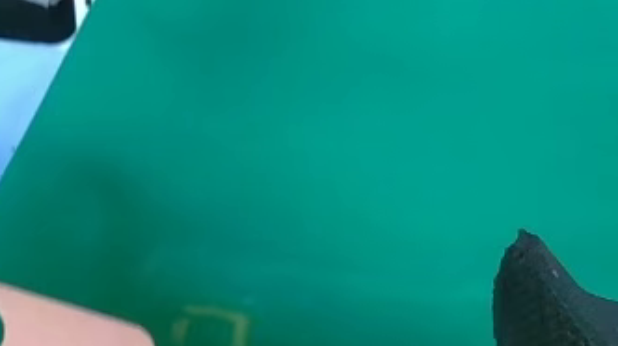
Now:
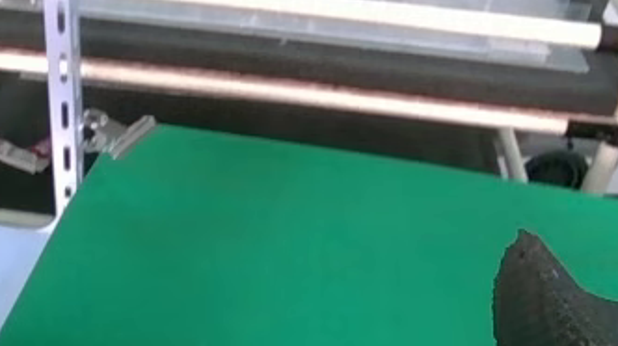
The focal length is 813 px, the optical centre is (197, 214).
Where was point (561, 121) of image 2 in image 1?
out of view
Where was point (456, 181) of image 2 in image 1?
out of view
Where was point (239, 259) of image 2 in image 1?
[281, 58]
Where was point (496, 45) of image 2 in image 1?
out of view
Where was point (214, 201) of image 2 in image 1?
out of view
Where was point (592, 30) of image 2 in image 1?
out of view
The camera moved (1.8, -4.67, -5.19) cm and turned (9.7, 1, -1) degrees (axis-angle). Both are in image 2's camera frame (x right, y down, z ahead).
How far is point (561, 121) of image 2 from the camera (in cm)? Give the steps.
Match in image 1: out of view, so can't triangulate
Depth by eye: about 97.5 cm
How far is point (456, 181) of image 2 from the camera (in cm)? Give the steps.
Match in image 1: out of view, so can't triangulate
Depth by eye: about 75.6 cm
